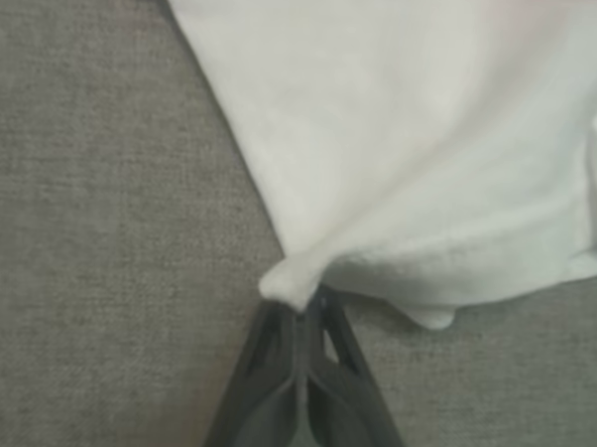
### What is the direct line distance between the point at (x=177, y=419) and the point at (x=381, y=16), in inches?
4.0 in

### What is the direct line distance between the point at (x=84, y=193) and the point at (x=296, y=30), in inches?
2.4 in

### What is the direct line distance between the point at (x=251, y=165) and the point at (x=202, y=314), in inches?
1.3 in

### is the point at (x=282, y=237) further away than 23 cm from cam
No

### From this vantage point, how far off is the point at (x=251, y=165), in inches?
4.3 in

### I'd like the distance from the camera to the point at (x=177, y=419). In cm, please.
9.2 cm

